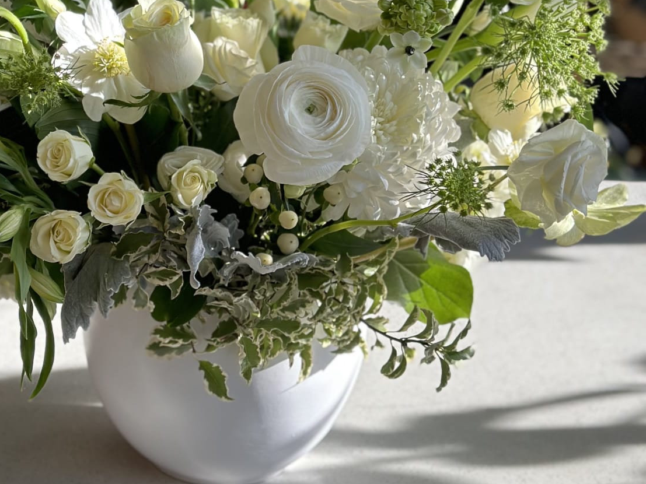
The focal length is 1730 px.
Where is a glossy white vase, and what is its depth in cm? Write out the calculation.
Pixel: (202, 417)
Edge pixels: (92, 379), (330, 426)
Span in the image = sqrt((330 - 92)**2 + (426 - 379)**2) = 243 px
Real span ~ 16.2 cm
Distance = focal length * real span / span in the image = 1730 * 16.2 / 243 = 115.3 cm
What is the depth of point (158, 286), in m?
1.108
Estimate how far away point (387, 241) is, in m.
1.111
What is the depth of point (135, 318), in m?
1.151
